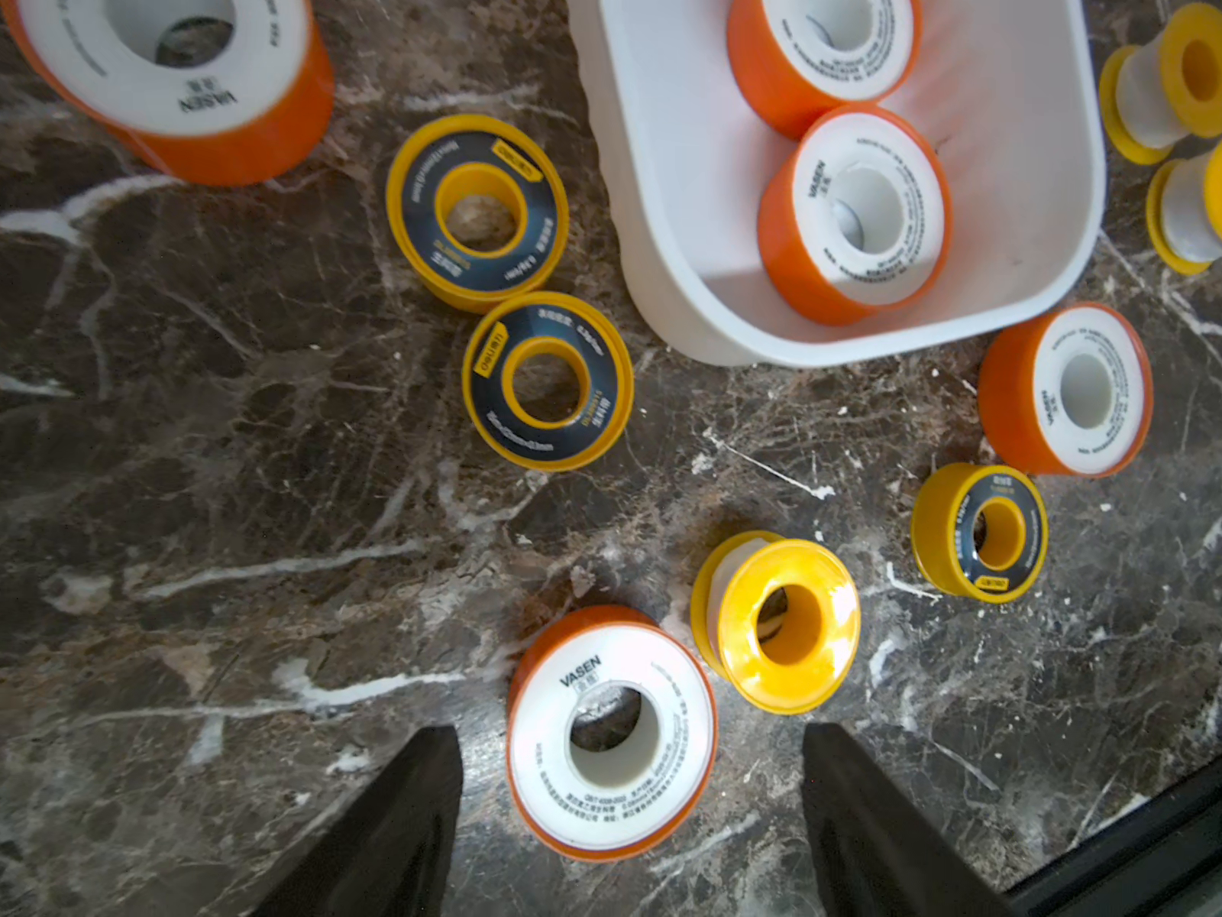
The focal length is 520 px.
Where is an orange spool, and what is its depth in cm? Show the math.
Pixel: (819, 55)
Edge pixels: (732, 69), (911, 69)
Span in pixels = 911 - 732 = 179 px
Real span ≈ 6.8 cm
Depth = focal length · real span / span in pixels = 520 · 6.8 / 179 = 19.8 cm
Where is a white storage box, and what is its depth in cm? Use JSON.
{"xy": [997, 97], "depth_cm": 18.7}
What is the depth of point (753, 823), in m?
0.21
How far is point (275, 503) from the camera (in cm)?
16.6
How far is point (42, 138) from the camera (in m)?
0.15
